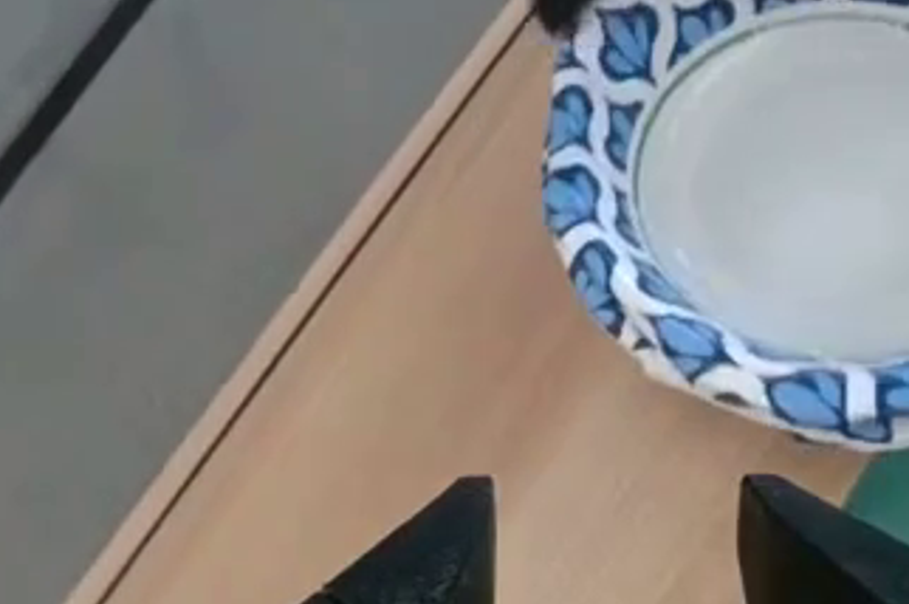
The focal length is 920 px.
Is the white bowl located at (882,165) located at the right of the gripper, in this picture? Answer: Yep
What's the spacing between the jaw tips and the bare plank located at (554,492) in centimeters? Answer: 20.3
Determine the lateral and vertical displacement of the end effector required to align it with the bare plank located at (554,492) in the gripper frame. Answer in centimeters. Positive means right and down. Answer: [-0.4, 9.3]
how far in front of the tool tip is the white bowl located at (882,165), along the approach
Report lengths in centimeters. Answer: 21.0
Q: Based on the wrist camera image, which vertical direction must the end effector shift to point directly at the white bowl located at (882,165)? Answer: up
